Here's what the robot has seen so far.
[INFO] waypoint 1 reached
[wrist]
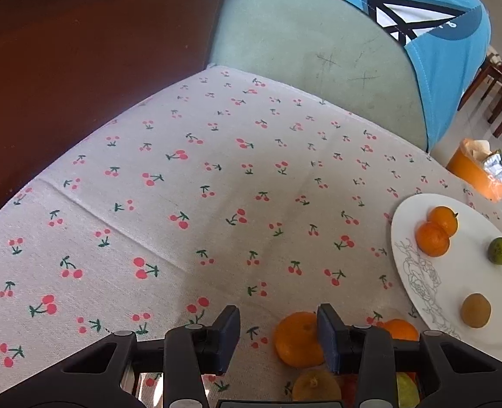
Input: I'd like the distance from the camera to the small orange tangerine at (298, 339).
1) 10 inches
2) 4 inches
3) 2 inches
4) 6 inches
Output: 4) 6 inches
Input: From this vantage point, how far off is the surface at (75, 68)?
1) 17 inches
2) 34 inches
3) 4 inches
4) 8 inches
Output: 4) 8 inches
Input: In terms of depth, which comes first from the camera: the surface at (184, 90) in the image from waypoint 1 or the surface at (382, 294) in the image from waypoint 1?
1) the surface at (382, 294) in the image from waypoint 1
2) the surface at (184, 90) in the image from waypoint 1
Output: 1) the surface at (382, 294) in the image from waypoint 1
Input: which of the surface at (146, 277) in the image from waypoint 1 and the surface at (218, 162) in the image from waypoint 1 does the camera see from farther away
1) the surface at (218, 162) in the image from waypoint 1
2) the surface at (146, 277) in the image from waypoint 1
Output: 1) the surface at (218, 162) in the image from waypoint 1
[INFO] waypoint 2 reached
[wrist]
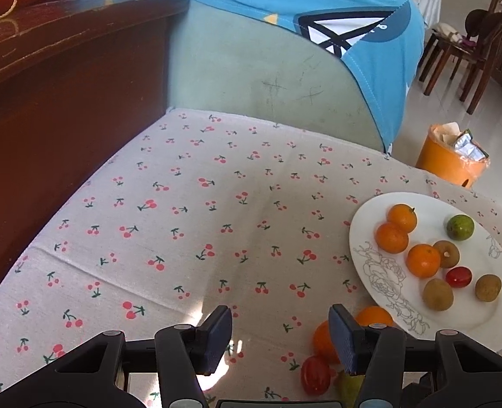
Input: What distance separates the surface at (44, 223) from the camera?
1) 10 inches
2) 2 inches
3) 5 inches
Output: 1) 10 inches
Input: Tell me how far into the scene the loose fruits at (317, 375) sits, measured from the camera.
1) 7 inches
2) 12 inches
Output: 1) 7 inches
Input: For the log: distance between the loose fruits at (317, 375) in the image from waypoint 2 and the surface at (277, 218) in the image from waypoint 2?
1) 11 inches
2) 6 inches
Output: 2) 6 inches
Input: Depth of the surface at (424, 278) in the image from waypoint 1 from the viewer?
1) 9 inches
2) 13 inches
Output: 1) 9 inches
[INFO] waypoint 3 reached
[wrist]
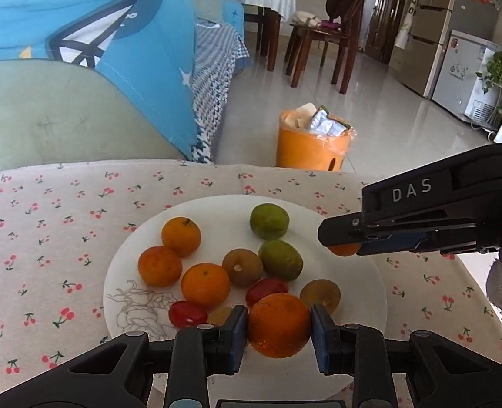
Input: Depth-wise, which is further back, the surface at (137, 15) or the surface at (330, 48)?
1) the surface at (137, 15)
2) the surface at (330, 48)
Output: 2) the surface at (330, 48)
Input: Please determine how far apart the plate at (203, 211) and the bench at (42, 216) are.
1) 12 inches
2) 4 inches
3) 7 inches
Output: 3) 7 inches
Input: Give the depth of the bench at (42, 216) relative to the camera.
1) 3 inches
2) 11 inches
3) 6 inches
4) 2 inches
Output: 2) 11 inches
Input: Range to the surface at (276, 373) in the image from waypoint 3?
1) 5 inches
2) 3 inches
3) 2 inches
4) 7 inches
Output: 4) 7 inches
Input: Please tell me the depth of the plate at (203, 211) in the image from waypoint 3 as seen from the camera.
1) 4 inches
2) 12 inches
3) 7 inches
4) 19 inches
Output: 2) 12 inches
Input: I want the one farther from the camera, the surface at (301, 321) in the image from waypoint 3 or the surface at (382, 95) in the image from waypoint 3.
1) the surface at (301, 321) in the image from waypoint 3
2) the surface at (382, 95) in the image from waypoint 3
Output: 2) the surface at (382, 95) in the image from waypoint 3
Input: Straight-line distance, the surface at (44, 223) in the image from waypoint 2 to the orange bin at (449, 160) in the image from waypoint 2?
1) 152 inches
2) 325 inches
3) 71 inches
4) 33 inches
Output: 4) 33 inches
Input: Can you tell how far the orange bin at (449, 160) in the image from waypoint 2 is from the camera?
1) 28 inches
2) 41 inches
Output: 1) 28 inches
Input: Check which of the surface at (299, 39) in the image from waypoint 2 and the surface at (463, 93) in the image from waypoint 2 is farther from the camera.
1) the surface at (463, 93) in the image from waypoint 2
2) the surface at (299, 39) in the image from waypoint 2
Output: 1) the surface at (463, 93) in the image from waypoint 2
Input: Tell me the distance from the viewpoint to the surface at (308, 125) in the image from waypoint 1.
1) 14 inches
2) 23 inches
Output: 1) 14 inches
